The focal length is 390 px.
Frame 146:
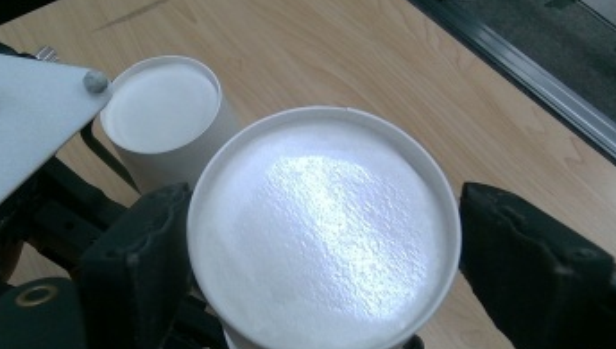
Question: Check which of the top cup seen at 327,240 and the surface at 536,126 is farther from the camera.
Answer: the surface at 536,126

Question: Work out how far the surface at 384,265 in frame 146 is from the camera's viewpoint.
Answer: ~0.089 m

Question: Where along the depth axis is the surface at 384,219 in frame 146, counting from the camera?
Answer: ~0.094 m

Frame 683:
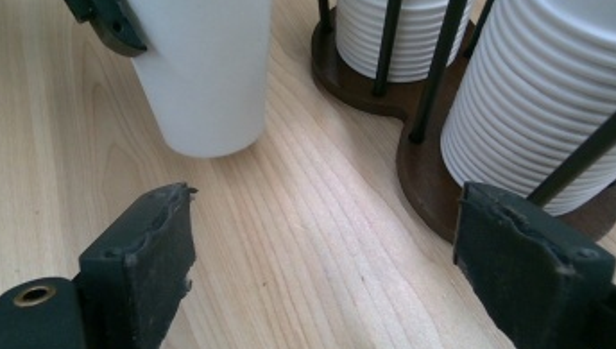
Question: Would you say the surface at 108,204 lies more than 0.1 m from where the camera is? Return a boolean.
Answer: true

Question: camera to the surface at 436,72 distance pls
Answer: ~0.172 m

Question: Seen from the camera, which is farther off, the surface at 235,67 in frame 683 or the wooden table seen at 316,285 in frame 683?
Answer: the wooden table seen at 316,285 in frame 683

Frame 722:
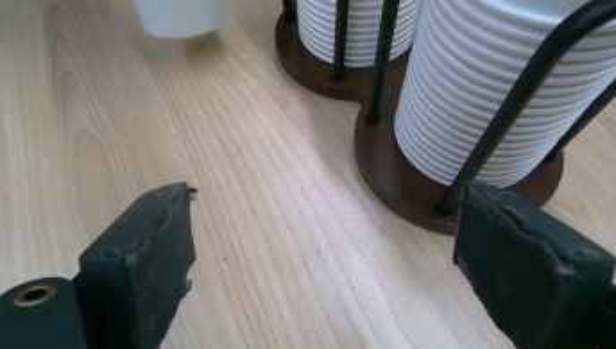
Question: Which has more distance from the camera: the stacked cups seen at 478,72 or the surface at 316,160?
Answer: the surface at 316,160

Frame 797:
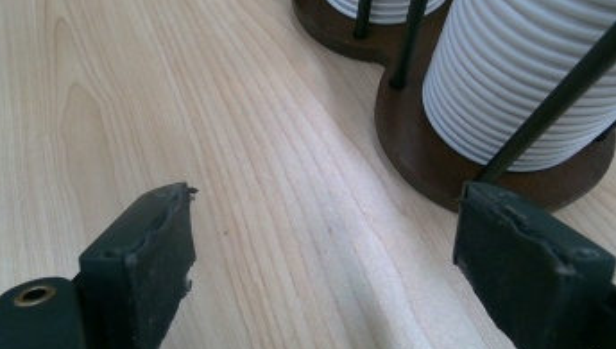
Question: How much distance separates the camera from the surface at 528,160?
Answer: ~0.161 m

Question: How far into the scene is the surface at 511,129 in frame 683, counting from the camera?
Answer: ~0.149 m

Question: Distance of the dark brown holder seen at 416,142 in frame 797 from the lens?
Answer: ~0.181 m

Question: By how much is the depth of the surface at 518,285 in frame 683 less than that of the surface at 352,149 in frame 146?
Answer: 0.025 m

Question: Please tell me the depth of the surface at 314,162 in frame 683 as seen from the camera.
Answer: ~0.220 m

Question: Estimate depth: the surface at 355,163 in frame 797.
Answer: ~0.189 m

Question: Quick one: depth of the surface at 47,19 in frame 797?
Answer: ~0.244 m

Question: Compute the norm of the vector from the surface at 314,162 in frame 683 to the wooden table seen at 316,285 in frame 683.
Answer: ~0.070 m

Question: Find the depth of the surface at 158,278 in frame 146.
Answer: ~0.071 m

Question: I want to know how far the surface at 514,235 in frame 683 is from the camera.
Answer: ~0.077 m

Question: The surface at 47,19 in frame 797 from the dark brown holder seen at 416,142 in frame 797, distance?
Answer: ~0.240 m

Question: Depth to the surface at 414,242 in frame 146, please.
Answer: ~0.088 m

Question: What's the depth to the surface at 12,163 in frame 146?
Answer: ~0.081 m

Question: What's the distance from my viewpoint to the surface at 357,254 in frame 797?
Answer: ~0.168 m

